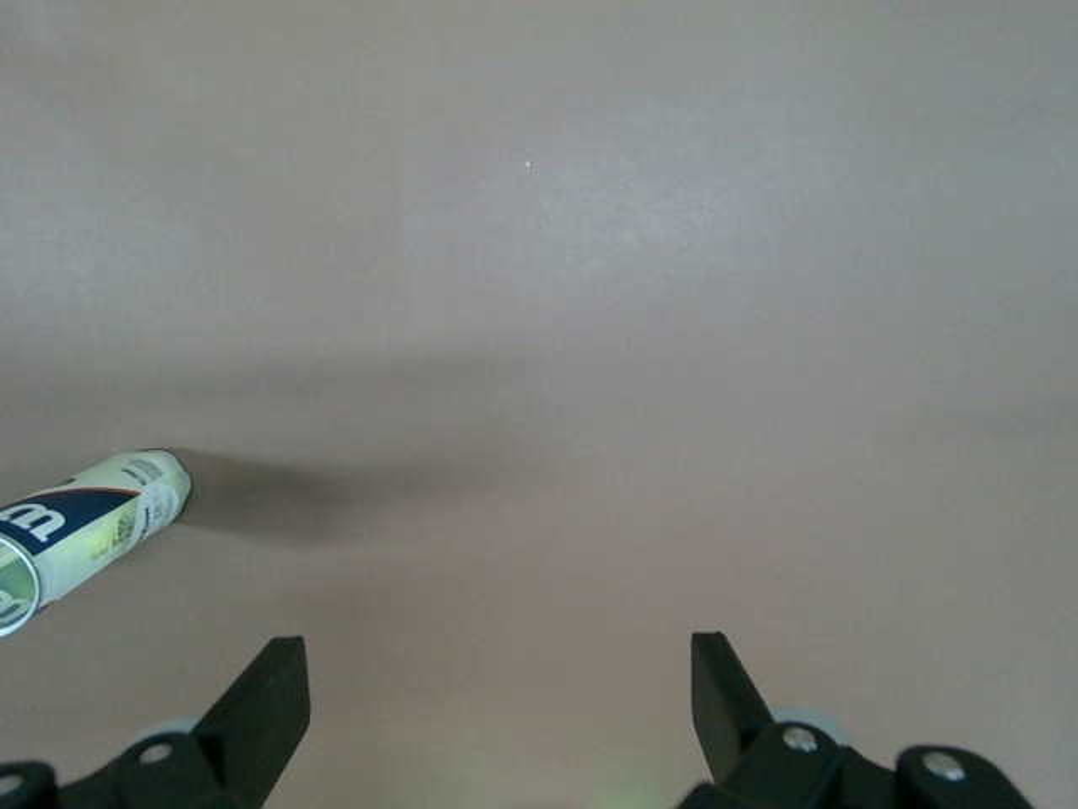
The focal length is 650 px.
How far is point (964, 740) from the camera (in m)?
0.69
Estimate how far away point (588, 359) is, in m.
0.59
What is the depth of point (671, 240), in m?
0.58
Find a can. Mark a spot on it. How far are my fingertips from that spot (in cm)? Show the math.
Where the fingertips would meet: at (499, 644), depth ≈ 16.4 cm
Can: at (76, 526), depth ≈ 45.8 cm
Forward = object depth - fingertip depth = 45.8 - 16.4 = 29.4 cm
Right of the fingertips ≈ -32.0 cm
Down from the fingertips ≈ 2.5 cm
Distance = √(forward² + right² + down²) = √(29.4² + (-32.0)² + 2.5²) = 43.5 cm
